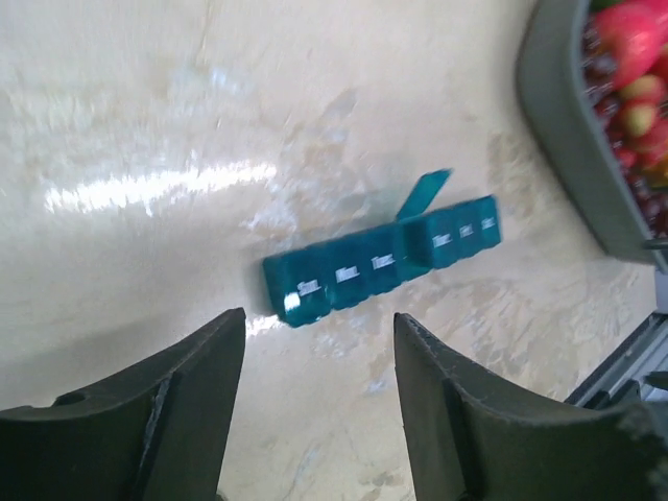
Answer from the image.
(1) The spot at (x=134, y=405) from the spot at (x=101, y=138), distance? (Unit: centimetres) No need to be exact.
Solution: 15 cm
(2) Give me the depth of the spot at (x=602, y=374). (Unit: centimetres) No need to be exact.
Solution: 51 cm
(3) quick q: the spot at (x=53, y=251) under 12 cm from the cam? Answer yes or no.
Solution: No
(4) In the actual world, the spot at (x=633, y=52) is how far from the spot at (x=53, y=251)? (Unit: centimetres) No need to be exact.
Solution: 49 cm
